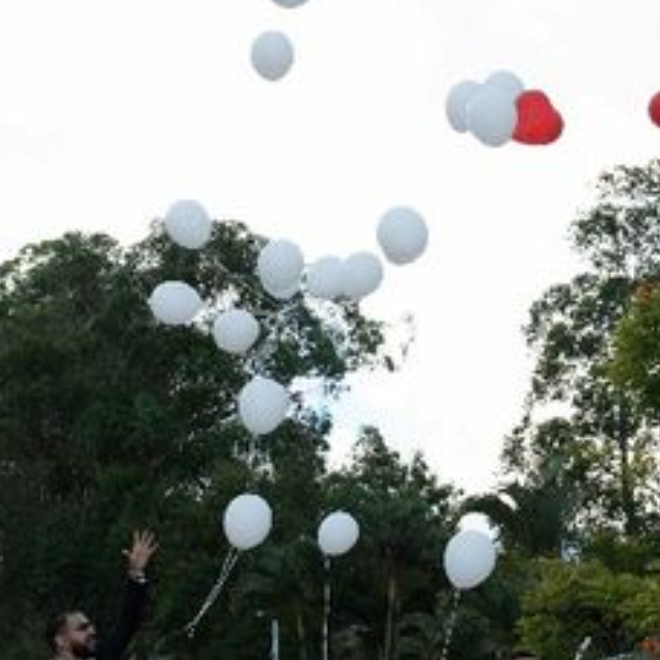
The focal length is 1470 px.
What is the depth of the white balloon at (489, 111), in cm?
856.2
